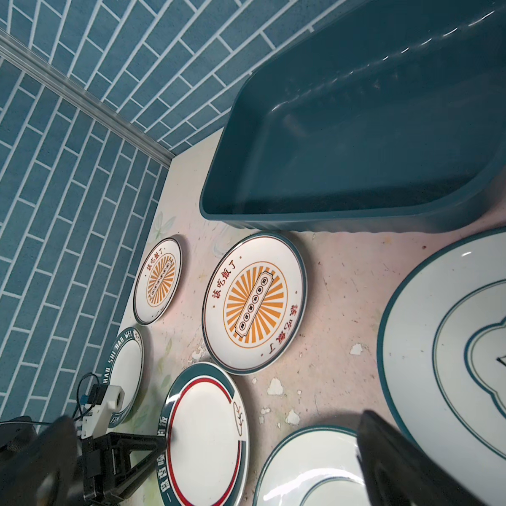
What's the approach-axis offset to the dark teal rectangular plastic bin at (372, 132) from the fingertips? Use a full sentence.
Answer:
The forward offset of the dark teal rectangular plastic bin from the gripper's fingertips along the tool axis is 11.7 inches.
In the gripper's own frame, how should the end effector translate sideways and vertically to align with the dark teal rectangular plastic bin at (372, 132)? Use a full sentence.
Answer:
The sideways and vertical offset from the gripper's axis to the dark teal rectangular plastic bin at (372, 132) is 7.5 inches to the right and 2.6 inches up.
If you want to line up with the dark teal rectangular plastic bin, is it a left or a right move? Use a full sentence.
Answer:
To grasp the dark teal rectangular plastic bin, the jaws have to slide right.
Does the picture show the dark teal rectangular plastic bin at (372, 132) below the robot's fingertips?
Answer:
No.
